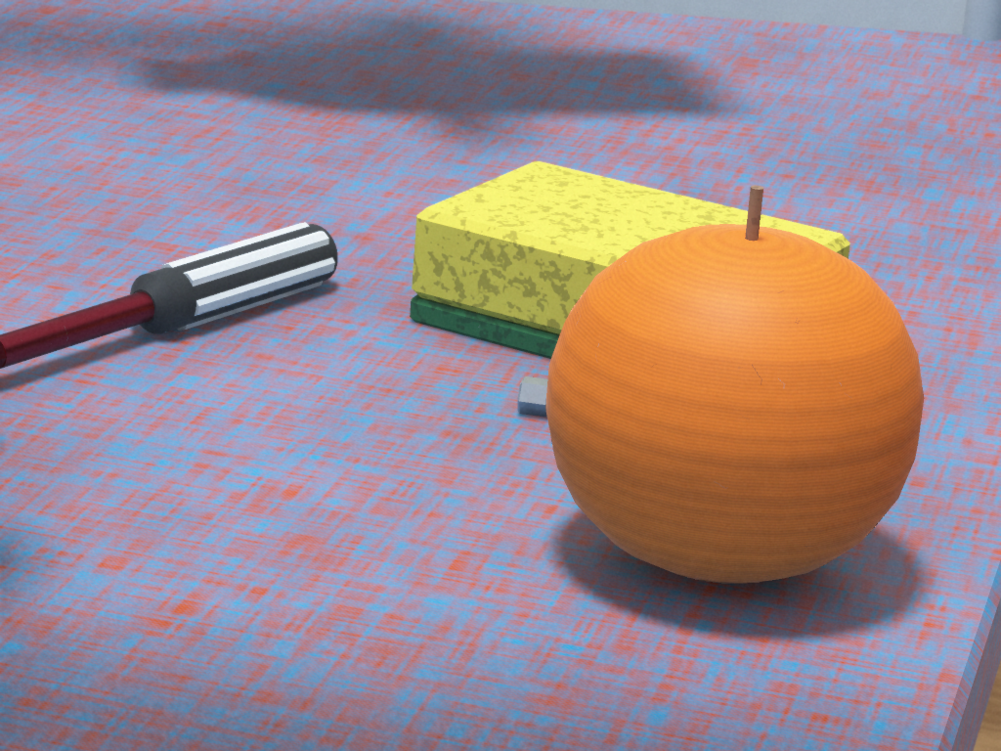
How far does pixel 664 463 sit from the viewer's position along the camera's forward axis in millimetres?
593

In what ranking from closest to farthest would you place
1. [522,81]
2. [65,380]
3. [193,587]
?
[193,587] < [65,380] < [522,81]

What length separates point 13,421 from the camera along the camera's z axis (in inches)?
26.62

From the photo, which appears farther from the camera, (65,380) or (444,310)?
(444,310)

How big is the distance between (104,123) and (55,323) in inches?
7.58

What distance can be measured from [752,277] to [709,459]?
3.5 centimetres

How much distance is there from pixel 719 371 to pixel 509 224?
15.8cm

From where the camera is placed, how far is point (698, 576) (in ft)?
2.008

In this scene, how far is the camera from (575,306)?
2.040 feet

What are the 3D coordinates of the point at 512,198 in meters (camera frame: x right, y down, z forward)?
(0.003, -0.041, 0.756)

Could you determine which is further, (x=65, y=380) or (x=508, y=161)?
(x=508, y=161)

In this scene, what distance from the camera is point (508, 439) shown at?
2.257ft

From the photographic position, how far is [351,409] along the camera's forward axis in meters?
0.698

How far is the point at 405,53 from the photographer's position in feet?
3.215

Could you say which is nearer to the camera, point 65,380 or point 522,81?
point 65,380

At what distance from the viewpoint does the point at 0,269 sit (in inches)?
30.16

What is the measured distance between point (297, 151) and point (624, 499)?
297 millimetres

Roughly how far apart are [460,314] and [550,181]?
47 millimetres

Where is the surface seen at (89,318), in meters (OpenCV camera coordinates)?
(-0.090, -0.013, 0.709)

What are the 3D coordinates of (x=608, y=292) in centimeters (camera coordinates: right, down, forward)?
(2.0, -1.6, 60.8)

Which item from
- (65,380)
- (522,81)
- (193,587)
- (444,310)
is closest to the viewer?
(193,587)

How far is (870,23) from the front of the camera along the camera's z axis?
1.054m
